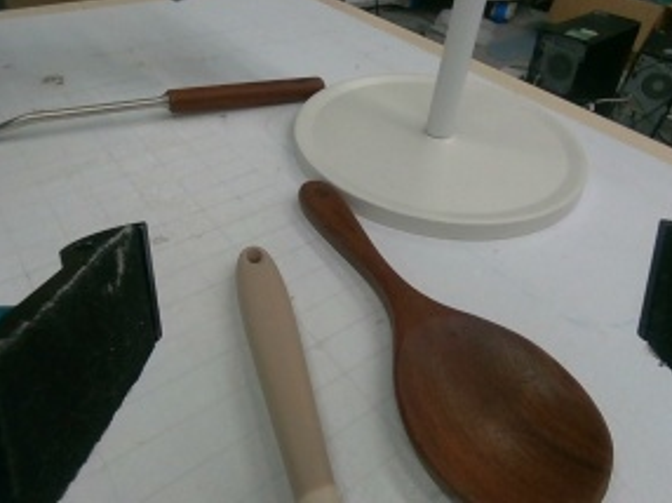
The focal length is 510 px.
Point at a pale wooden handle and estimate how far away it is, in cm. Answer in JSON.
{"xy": [264, 302], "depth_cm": 22.8}
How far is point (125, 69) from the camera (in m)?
0.449
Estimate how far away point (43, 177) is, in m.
0.315
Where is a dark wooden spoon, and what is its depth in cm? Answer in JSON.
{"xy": [506, 431], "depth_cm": 18.8}
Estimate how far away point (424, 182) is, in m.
0.318
